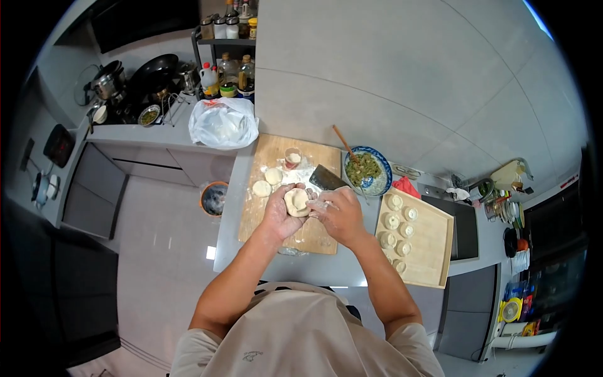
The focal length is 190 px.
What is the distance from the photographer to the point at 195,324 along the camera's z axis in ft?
0.881

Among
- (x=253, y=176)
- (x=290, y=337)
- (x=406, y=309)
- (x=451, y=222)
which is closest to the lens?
(x=290, y=337)

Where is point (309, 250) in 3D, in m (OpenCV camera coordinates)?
(0.033, 0.218, 0.679)

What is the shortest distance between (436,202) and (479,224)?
1.480 feet

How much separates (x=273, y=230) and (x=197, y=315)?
0.251 metres

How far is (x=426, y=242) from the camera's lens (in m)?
0.785

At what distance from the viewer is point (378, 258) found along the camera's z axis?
375 millimetres

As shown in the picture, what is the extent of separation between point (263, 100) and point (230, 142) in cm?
19.6

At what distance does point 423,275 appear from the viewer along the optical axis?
28.26 inches

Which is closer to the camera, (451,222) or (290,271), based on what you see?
(290,271)

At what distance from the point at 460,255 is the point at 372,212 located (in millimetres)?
1007

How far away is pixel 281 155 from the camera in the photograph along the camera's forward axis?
0.787 meters

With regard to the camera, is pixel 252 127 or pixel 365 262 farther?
pixel 252 127

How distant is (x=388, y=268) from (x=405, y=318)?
0.137 metres

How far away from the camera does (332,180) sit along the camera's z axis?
30.93 inches

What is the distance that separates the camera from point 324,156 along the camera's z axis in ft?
2.698

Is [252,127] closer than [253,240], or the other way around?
[253,240]

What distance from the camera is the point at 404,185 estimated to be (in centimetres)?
85.4

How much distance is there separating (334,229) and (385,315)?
246 mm

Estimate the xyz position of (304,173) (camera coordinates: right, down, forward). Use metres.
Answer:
(0.013, -0.068, 0.768)

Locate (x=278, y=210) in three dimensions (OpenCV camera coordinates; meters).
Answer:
(-0.045, 0.041, 0.391)

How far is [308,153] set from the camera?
81.1 centimetres

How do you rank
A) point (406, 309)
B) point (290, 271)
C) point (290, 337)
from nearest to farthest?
1. point (290, 337)
2. point (406, 309)
3. point (290, 271)
